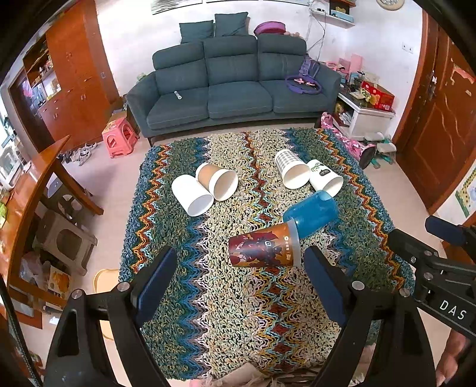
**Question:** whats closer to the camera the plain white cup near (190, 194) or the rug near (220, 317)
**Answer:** rug

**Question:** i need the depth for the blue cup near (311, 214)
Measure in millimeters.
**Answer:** 315

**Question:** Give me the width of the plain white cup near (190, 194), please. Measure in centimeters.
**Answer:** 6.0

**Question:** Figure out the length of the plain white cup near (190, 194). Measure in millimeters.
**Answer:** 99

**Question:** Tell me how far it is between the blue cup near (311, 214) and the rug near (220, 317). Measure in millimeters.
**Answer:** 243

